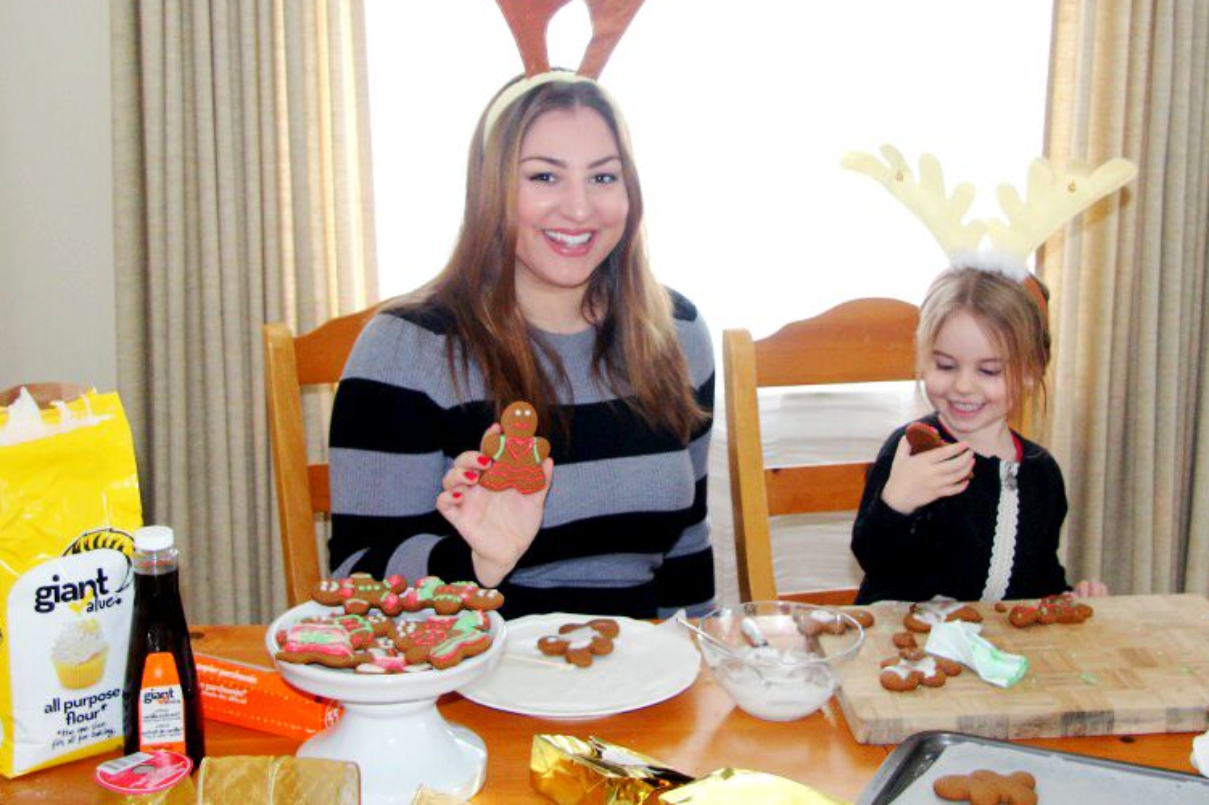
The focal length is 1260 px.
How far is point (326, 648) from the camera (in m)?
0.95
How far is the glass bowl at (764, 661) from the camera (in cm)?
116.8
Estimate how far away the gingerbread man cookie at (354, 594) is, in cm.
106.4
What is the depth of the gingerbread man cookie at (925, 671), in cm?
115.5
